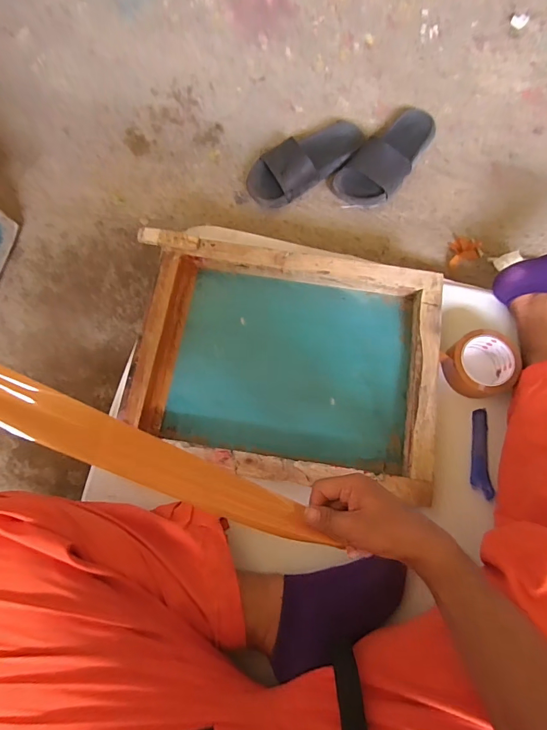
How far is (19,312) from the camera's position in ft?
2.432

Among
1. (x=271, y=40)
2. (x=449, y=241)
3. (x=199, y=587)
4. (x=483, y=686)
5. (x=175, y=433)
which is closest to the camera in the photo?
(x=483, y=686)

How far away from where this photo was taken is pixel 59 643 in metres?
0.398

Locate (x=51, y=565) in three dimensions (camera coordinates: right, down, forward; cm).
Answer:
(-24.1, 21.7, 42.7)

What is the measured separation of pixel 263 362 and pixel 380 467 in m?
0.248

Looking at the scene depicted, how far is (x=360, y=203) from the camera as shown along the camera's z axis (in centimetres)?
79.7

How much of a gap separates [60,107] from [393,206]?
750 millimetres

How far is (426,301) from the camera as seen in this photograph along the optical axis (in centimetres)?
63.8

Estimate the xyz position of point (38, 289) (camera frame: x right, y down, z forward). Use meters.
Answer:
(-0.451, -0.145, 0.756)

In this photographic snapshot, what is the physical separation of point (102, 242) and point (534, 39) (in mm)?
1057

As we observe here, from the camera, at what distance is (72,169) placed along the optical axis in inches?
32.54

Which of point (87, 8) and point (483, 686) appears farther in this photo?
point (87, 8)

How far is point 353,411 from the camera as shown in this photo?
63.1cm

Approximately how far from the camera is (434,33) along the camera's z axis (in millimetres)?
898

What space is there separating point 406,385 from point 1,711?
62.2 cm

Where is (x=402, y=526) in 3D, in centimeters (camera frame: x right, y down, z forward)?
(12.6, 15.7, 38.5)

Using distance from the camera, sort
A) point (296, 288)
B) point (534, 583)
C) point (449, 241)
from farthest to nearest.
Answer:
point (449, 241)
point (296, 288)
point (534, 583)

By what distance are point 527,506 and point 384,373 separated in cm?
26.0

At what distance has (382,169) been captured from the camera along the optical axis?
2.530 ft

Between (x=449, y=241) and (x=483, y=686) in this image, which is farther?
(x=449, y=241)

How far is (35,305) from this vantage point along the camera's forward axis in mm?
748

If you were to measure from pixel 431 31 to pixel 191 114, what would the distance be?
58.4 cm

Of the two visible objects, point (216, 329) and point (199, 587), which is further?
point (216, 329)
